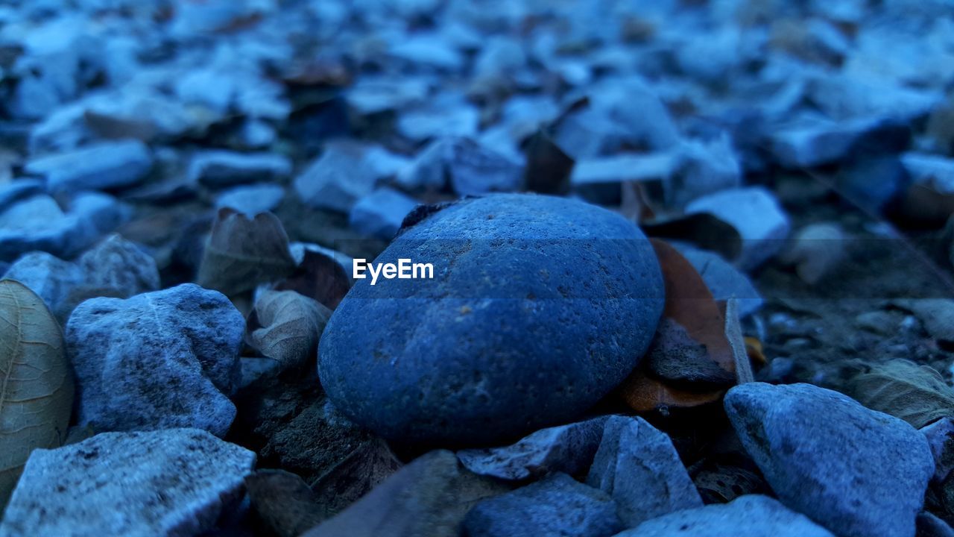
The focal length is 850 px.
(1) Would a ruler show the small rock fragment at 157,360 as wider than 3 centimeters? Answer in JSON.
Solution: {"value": true}
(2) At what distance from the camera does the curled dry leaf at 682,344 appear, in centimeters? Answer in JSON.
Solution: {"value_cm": 22.4}
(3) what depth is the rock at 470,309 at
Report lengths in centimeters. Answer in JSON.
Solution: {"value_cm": 19.1}
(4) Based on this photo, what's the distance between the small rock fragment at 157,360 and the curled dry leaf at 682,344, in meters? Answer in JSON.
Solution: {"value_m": 0.133}
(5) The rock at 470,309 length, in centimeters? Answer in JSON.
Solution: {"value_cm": 8.1}
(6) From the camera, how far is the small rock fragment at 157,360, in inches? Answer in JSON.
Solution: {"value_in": 8.1}
